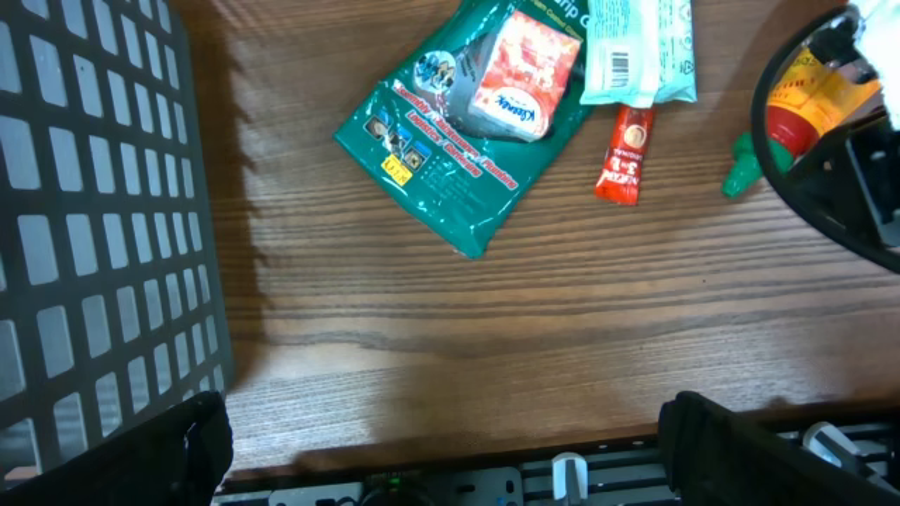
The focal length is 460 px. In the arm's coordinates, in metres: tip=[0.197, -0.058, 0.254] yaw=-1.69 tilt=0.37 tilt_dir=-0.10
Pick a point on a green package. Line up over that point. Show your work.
Green package: at (460, 127)
Going straight down, the gripper lands at: (452, 268)
Error right in the image ≈ 0.006 m
Error up in the image ≈ 0.105 m
Image right, in the arm's axes = (cos(yaw), sin(yaw)) = (cos(-1.69), sin(-1.69)) = (-0.119, -0.993)
Image up, in the arm's axes = (-sin(yaw), cos(yaw)) = (0.993, -0.119)
Move = error right × image right + error up × image up = 0.006 × (-0.119, -0.993) + 0.105 × (0.993, -0.119) = (0.104, -0.018) m
New position = tip + move = (0.197, -0.058) + (0.104, -0.018) = (0.301, -0.076) m
Length of the move = √(0.104² + (-0.018)²) = 0.106 m
Lined up before moving (within 0.02 m)? 0.106 ≥ 0.02, so no
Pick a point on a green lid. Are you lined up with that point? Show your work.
Green lid: at (746, 174)
Going straight down, the gripper lands at: (452, 268)
Error right in the image ≈ 0.214 m
Error up in the image ≈ 0.073 m
Image right, in the arm's axes = (cos(yaw), sin(yaw)) = (cos(-1.69), sin(-1.69)) = (-0.119, -0.993)
Image up, in the arm's axes = (-sin(yaw), cos(yaw)) = (0.993, -0.119)
Move = error right × image right + error up × image up = 0.214 × (-0.119, -0.993) + 0.073 × (0.993, -0.119) = (0.047, -0.221) m
New position = tip + move = (0.197, -0.058) + (0.047, -0.221) = (0.244, -0.279) m
Length of the move = √(0.047² + (-0.221)²) = 0.226 m
Lined up (within 0.02 m)? 0.226 ≥ 0.02, so no
